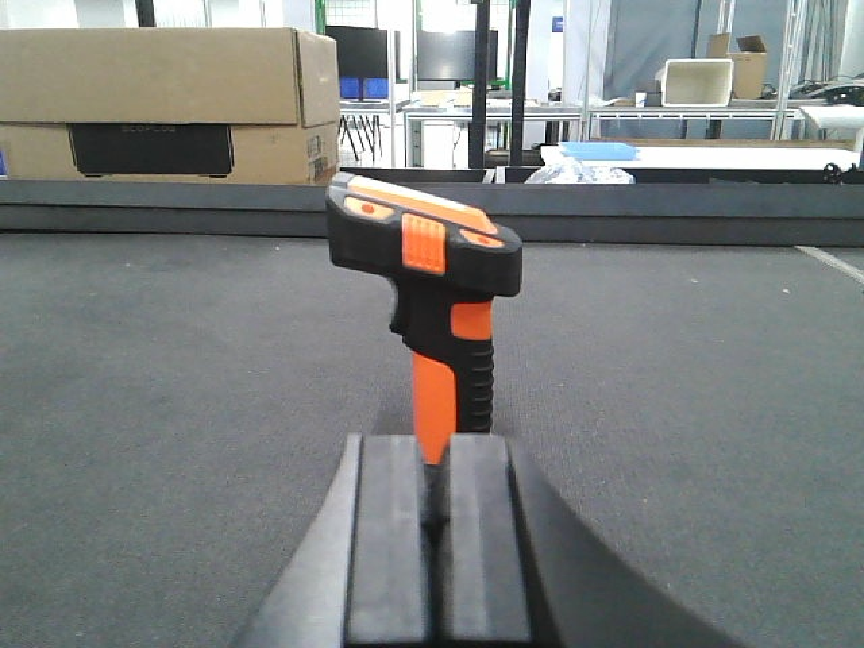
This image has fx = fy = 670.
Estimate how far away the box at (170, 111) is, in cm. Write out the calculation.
Actual size ≈ 21.8 cm
Opposite edges: (170, 29), (170, 180)
Size in the image = 180 - 29 = 151 px
Depth = focal length * actual size / size in the image = 670 * 21.8 / 151 = 96.7 cm
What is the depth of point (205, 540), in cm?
36.5
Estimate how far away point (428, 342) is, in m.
0.356
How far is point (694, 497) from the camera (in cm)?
39.3
